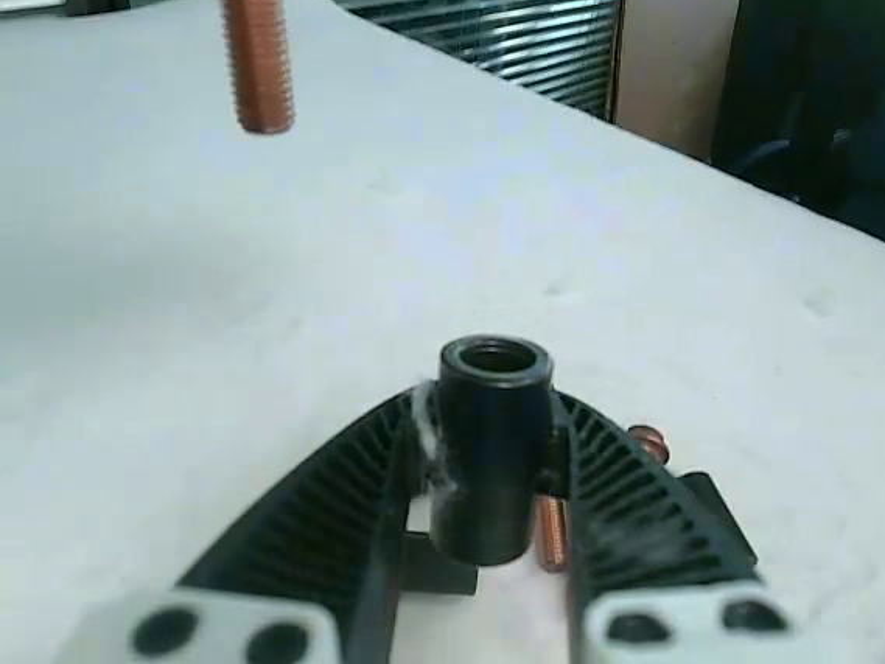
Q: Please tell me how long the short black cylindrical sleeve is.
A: 4.1 cm
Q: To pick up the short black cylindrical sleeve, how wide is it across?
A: 1.8 cm
